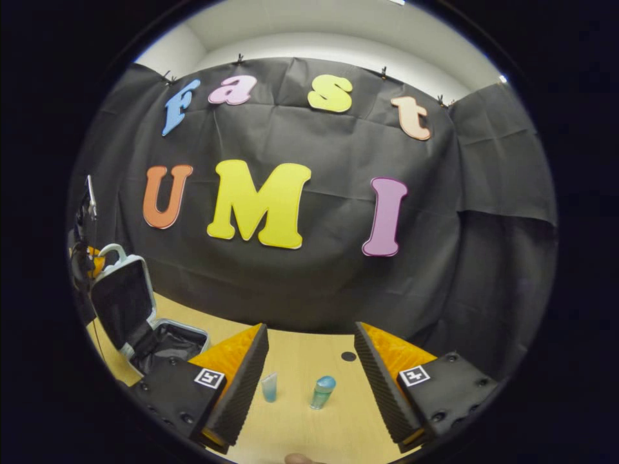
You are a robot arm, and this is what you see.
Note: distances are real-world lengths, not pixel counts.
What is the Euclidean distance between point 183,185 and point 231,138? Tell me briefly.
The distance is about 289 mm.
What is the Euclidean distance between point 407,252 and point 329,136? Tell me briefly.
The distance is about 596 mm.
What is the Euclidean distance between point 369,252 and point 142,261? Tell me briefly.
The distance is about 809 mm.
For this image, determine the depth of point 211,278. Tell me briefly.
That's 689 mm.
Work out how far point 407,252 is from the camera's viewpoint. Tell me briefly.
I'd estimate 732 mm.
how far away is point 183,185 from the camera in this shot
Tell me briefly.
688 mm from the camera.
